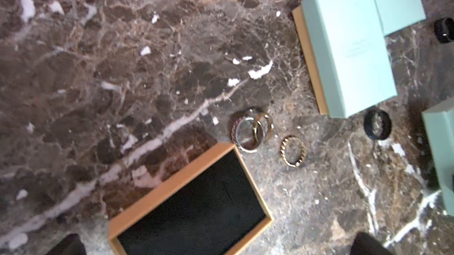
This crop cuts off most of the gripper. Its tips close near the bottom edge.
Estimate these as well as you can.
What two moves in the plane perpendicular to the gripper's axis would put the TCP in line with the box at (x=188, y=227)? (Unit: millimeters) 14 millimeters to the left, then 37 millimeters down
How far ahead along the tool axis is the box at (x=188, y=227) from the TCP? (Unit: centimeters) approx. 3.7 centimeters
